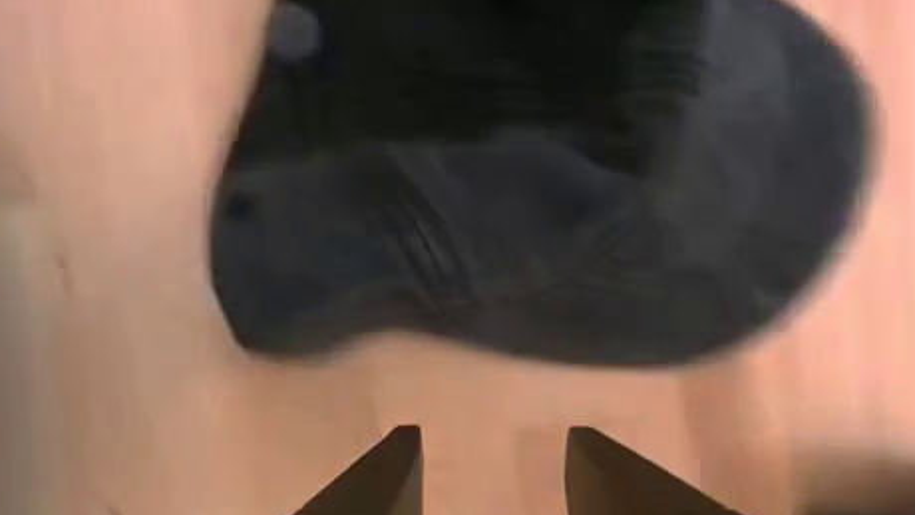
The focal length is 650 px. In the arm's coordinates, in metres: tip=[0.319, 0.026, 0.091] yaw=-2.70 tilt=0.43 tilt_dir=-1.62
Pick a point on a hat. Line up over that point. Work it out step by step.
Hat: at (546, 201)
Where the gripper would land: (407, 406)
Gap right in the image ≈ 0.030 m
Gap up in the image ≈ 0.059 m
Image right, in the arm's axes = (cos(yaw), sin(yaw)) = (cos(-2.70), sin(-2.70)) = (-0.904, -0.427)
Image up, in the arm's axes = (-sin(yaw), cos(yaw)) = (0.427, -0.904)
Move = gap right × image right + gap up × image up = 0.030 × (-0.904, -0.427) + 0.059 × (0.427, -0.904) = (-0.002, -0.066) m
Target = tip + move = (0.319, 0.026) + (-0.002, -0.066) = (0.317, -0.040) m
Length of the move = √((-0.002)² + (-0.066)²) = 0.066 m
Lined up already (within 0.02 m)? 0.066 ≥ 0.02, so no
